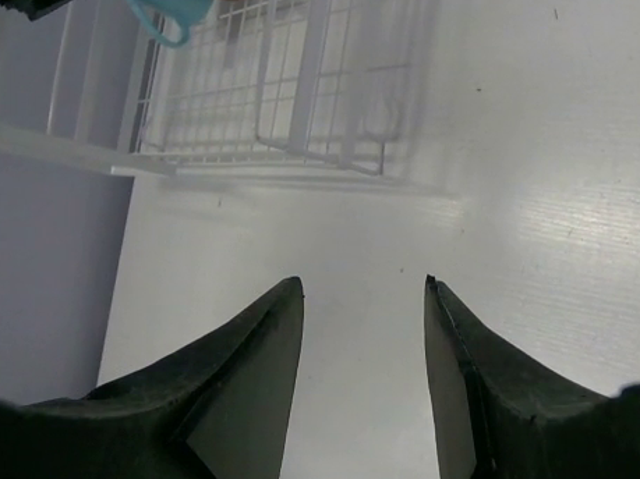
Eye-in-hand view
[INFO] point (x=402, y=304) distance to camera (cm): 45
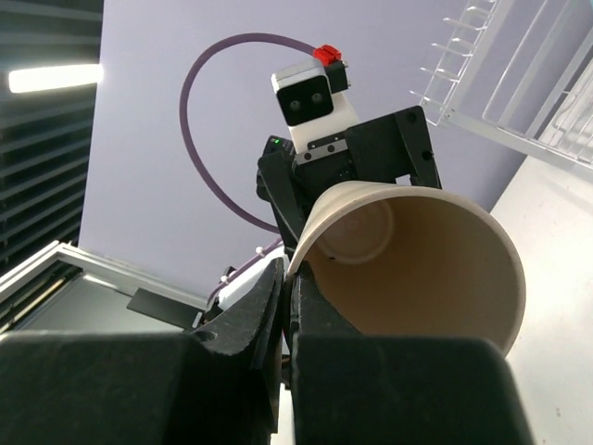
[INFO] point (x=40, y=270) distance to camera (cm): 86
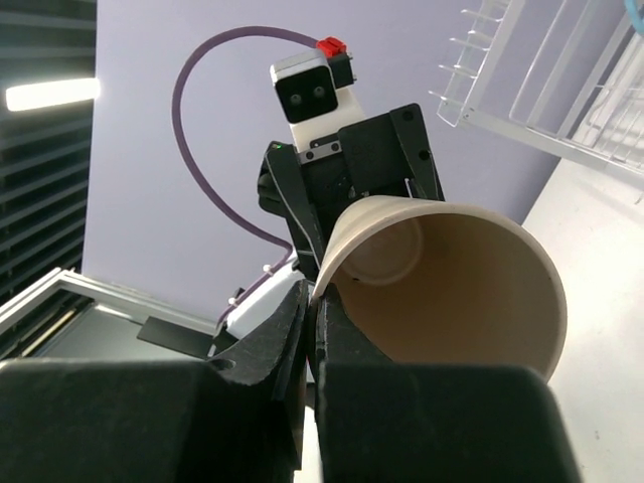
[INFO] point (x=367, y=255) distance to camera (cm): 23
